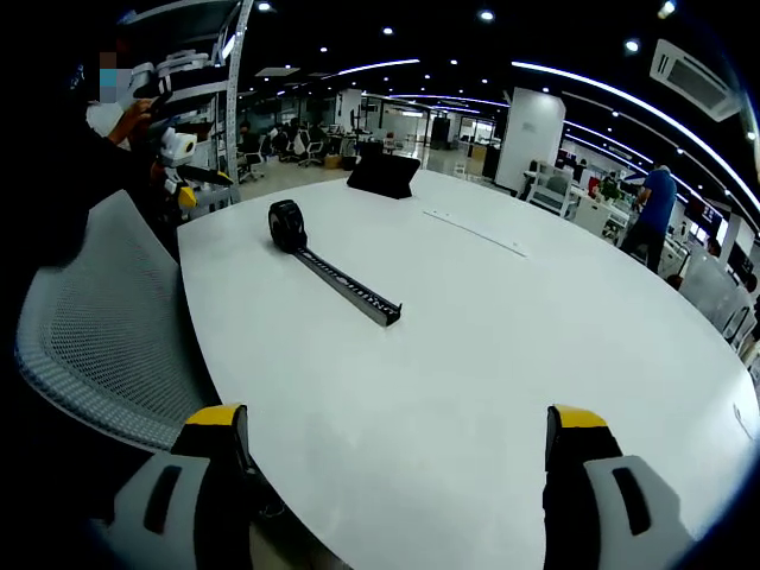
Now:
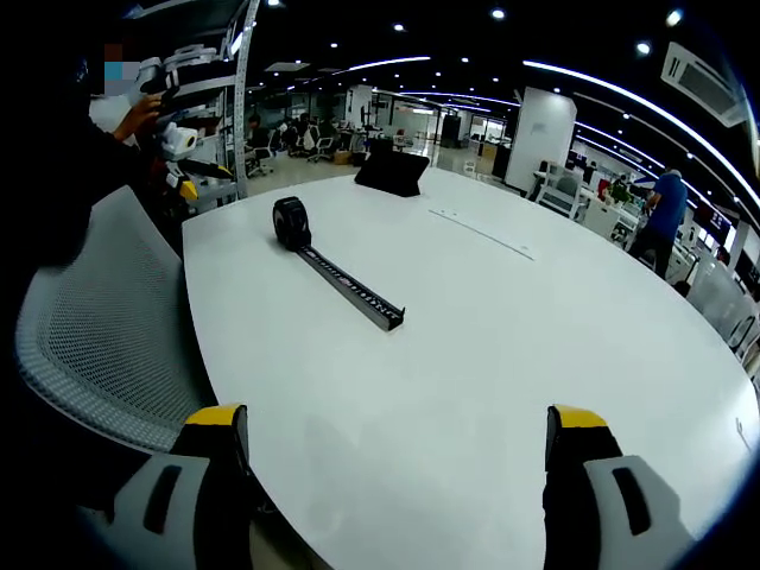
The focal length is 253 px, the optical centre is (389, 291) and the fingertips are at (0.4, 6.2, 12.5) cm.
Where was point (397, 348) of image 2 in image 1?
[395, 346]
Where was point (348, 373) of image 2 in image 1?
[349, 368]
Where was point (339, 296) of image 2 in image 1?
[336, 295]
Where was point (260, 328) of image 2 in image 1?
[260, 327]
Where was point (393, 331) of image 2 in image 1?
[391, 328]
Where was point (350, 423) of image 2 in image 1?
[351, 422]
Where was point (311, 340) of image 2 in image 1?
[311, 337]
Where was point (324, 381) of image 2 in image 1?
[326, 377]
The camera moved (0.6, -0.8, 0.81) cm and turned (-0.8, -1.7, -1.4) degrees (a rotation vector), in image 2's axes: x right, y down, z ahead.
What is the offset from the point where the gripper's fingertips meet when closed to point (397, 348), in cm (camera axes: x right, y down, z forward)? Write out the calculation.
Same point in image 1: (395, 346)
Lens distortion: small
With the camera's turn undone = (395, 346) rotated by (0.8, 1.7, 1.4) degrees = (401, 343)
Parallax in y = 343 − 348 = -5 px, too small to triangulate
Estimated depth ≈ 28.1 cm
Right of the camera = (x − centre x) × depth ÷ focal length = (397 − 389) × 28.1 ÷ 253 = 0.9 cm
Down from the camera = (y − centre y) × depth ÷ focal length = (348 − 291) × 28.1 ÷ 253 = 6.3 cm
From the fingertips = (right, down, depth) − fingertips = (0.9, 6.3, 28.1) − (0.4, 6.2, 12.5) = (0.5, 0.1, 15.6) cm
Between the fingers? no
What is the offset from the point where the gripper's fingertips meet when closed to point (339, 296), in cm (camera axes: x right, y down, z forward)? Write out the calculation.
Same point in image 1: (336, 295)
Lens distortion: small
With the camera's turn undone = (336, 295) rotated by (0.8, 1.7, 1.4) degrees = (344, 290)
Parallax in y = 290 − 296 = -6 px, too small to triangulate
Estimated depth ≈ 34.1 cm
Right of the camera = (x − centre x) × depth ÷ focal length = (339 − 389) × 34.1 ÷ 253 = -6.7 cm
Down from the camera = (y − centre y) × depth ÷ focal length = (296 − 291) × 34.1 ÷ 253 = 0.7 cm
From the fingertips = (right, down, depth) − fingertips = (-6.7, 0.7, 34.1) − (0.4, 6.2, 12.5) = (-7.1, -5.5, 21.6) cm
Between the fingers? no
